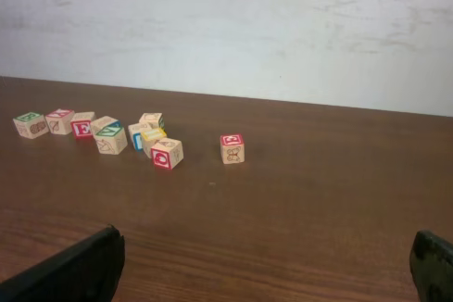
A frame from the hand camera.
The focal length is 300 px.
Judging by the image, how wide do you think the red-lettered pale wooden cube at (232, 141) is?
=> About 32 millimetres
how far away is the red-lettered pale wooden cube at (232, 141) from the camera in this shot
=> About 421 millimetres
